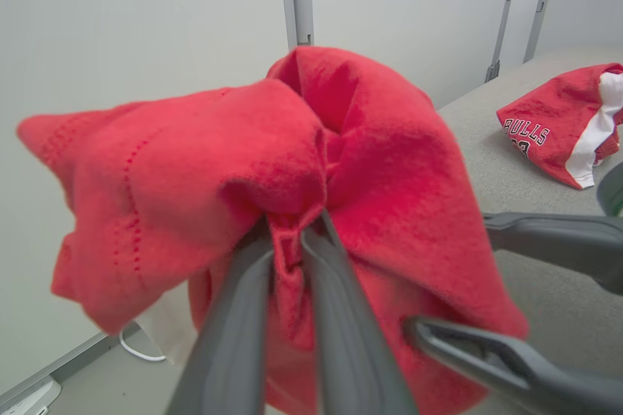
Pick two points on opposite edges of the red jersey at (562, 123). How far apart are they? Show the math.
True span ≈ 15.2 cm
Opposite edges: (534, 163), (605, 64)
Apparent span = √((605 - 534)² + (163 - 64)²) = 122 px
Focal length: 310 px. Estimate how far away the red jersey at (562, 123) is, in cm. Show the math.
Depth = focal length × true span / apparent span = 310 × 15.2 / 122 = 38.6 cm
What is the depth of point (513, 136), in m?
0.43
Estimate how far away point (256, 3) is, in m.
0.57
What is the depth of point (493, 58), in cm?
136.7
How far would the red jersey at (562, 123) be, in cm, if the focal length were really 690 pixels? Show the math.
Depth = focal length × true span / apparent span = 690 × 15.2 / 122 = 86.0 cm
